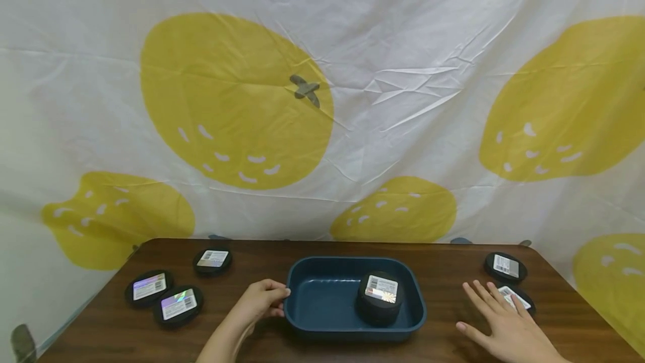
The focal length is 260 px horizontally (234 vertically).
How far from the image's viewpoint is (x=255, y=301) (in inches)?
15.45

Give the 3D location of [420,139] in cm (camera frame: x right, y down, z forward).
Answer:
(17.1, -8.7, 47.4)

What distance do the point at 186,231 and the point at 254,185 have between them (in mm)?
255

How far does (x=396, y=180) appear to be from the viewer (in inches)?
20.97

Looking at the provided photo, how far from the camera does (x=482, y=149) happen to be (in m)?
0.512

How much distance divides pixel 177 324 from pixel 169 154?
1.128ft

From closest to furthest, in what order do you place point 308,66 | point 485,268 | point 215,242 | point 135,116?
point 308,66, point 135,116, point 485,268, point 215,242

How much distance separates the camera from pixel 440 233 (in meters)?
0.650

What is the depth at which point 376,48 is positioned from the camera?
38.9 cm

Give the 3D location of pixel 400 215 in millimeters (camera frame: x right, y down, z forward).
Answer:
(171, 84, 601)

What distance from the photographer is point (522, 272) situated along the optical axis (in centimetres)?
57.8

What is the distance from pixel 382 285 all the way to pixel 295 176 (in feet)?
0.912

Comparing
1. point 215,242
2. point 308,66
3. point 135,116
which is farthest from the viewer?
point 215,242

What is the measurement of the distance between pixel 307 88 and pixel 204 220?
1.391 feet

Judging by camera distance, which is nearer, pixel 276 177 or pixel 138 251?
pixel 276 177

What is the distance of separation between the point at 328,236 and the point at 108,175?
1.545 ft

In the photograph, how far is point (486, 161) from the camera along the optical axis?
526 mm

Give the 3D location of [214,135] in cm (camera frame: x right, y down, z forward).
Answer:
(-19.9, -9.1, 45.5)

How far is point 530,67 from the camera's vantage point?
0.428m

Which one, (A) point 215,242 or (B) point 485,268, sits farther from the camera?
(A) point 215,242

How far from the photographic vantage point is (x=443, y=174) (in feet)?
1.780

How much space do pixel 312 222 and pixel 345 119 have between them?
0.285 m

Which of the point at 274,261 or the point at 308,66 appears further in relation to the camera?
the point at 274,261
